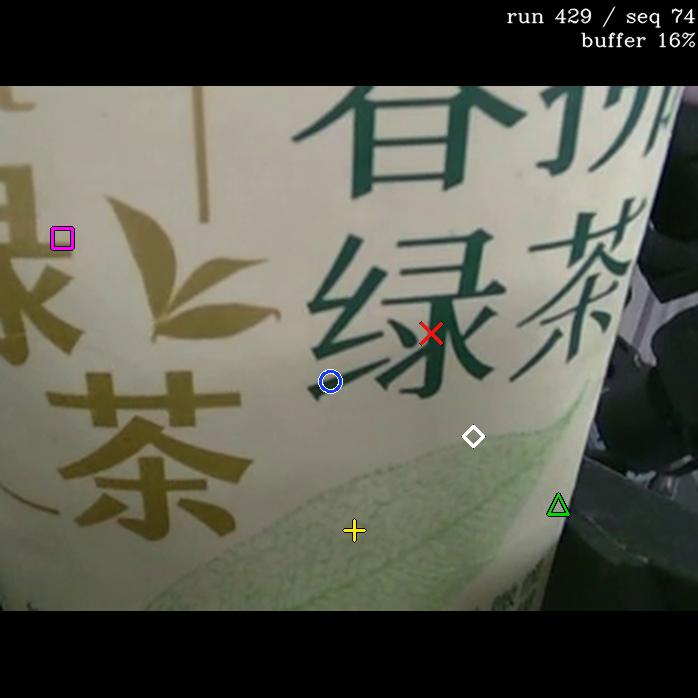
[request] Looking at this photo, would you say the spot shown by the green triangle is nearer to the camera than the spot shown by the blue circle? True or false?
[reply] False.
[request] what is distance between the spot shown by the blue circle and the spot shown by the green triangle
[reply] About 1.3 inches.
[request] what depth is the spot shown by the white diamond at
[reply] About 2.7 inches.
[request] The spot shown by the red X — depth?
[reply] About 2.4 inches.
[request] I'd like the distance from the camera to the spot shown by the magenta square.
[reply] About 2.1 inches.
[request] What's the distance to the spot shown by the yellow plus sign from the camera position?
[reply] About 2.7 inches.
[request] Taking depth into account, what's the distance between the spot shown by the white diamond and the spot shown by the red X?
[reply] About 0.4 inches.
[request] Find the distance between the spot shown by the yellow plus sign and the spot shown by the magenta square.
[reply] About 1.3 inches.
